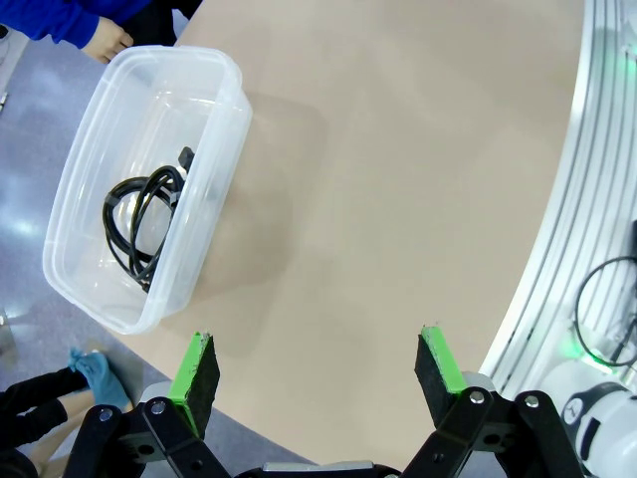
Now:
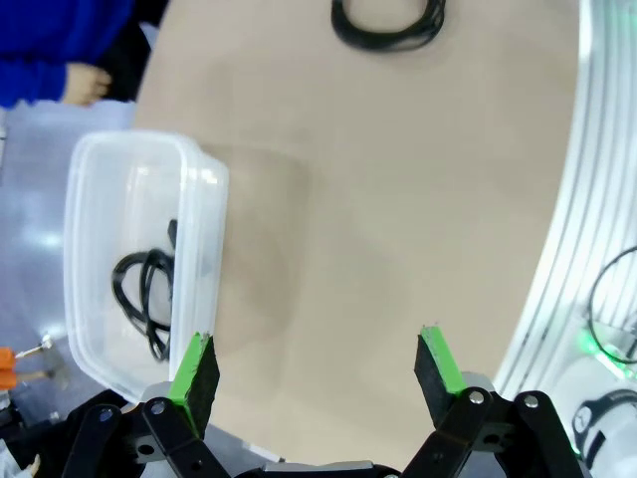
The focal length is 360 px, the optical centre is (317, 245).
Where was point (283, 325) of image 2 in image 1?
[278, 268]
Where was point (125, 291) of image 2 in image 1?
[116, 218]
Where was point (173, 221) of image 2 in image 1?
[187, 148]
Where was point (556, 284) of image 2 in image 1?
[544, 283]
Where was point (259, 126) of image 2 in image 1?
[290, 80]
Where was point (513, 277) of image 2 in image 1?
[512, 243]
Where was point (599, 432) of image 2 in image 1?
[592, 419]
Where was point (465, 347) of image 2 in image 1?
[463, 309]
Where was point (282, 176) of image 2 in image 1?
[304, 124]
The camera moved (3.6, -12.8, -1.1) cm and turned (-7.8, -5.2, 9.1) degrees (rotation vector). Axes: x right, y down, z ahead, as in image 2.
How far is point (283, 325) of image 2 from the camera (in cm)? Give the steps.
Match in image 1: (278, 268)
Lens distortion: small
Without the rotation = (278, 268) rotated by (7.8, 5.2, -9.1) degrees = (311, 222)
Shift in y = 222 - 325 = -103 px
Pixels from centre = 222 - 245 = -23 px
Depth = (focal length * move down - pixels from centre * move ahead) / shift = (360 * (-12.8) - (-23) * (-1.1)) / (-103) = (-4608 - 25.3) / (-103) = -4633.3 / (-103) = 45.0 cm
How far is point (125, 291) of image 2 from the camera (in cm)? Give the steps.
Match in image 1: (116, 218)
Lens distortion: too large to triangulate
Estimated depth ~ 50.1 cm
